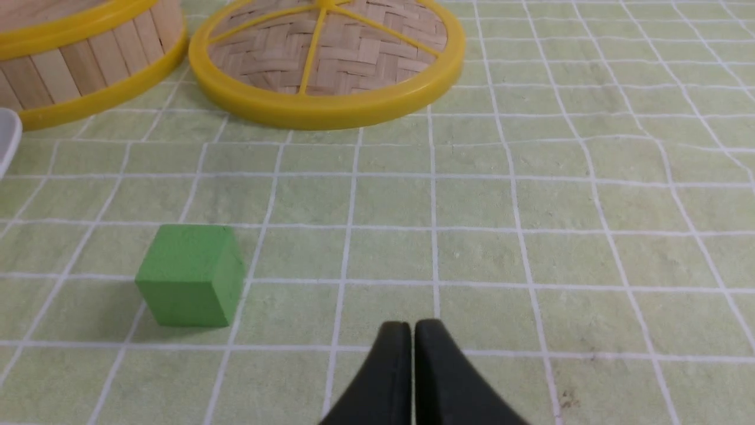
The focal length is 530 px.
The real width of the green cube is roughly 5 centimetres.
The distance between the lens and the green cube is 23 centimetres.
